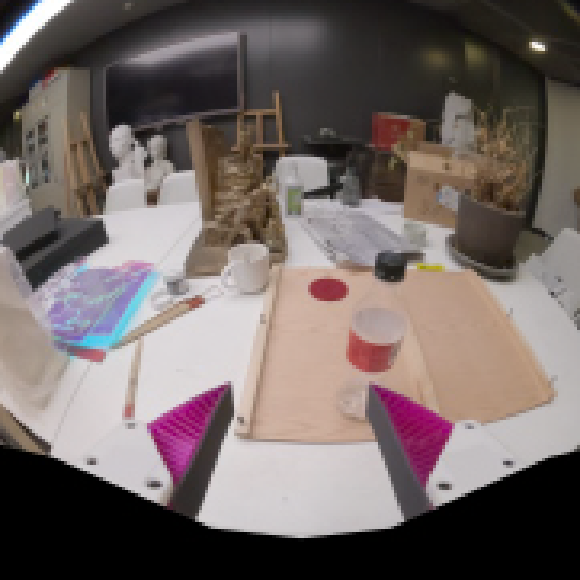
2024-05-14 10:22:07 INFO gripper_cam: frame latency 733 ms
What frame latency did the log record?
The log recorded a frame latency of 733 ms.
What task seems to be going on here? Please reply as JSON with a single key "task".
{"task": "using a two-fingered gripper to handle small items on a tabletop"}
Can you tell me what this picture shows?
A gripper with two magenta-lined fingers reaches over a white table holding a board, a red and white tub, a mug, a sculpture and a potted dried plant, in a room with easels and white busts.
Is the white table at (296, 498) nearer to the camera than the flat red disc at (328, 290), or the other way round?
The white table.
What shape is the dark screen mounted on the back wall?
Rectangular
